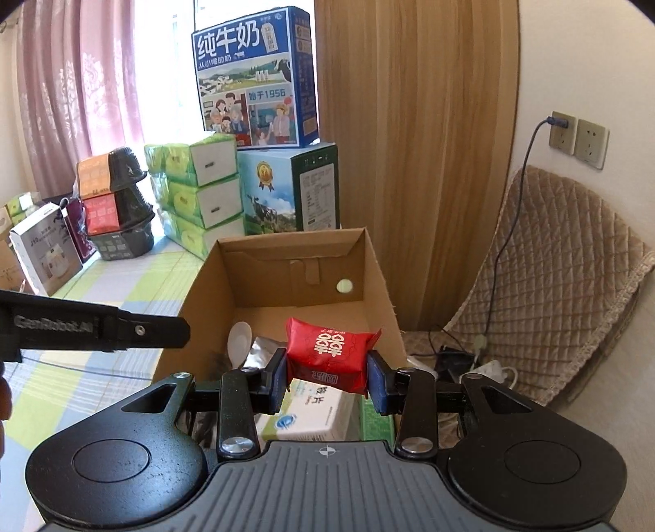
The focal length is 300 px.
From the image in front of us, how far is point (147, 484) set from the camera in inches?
1.56

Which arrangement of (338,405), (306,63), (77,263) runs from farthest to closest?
1. (77,263)
2. (306,63)
3. (338,405)

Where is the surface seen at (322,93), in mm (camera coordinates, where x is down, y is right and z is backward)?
(-397, -9, -553)

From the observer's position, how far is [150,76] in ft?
3.545

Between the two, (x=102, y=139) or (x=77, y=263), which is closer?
(x=77, y=263)

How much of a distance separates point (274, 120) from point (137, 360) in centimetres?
46.9

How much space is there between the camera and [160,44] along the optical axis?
1.027 metres

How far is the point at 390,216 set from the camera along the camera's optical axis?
74.1 centimetres

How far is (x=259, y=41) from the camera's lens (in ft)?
1.321

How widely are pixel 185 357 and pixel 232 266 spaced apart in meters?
0.177

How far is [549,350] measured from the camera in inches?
18.56

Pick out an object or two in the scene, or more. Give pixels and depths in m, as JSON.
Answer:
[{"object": "white plastic spoon", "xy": [238, 336], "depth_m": 0.408}, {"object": "open brown cardboard box", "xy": [295, 282], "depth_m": 0.448}, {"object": "quilted beige cushion", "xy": [552, 278], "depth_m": 0.487}]

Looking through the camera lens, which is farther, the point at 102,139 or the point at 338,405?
the point at 102,139

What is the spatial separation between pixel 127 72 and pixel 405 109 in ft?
4.568

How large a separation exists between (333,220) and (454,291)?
1.651 ft

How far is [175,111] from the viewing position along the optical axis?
1314mm

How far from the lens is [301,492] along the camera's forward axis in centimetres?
4.5

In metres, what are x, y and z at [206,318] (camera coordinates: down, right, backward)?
(0.043, -0.147, -0.354)
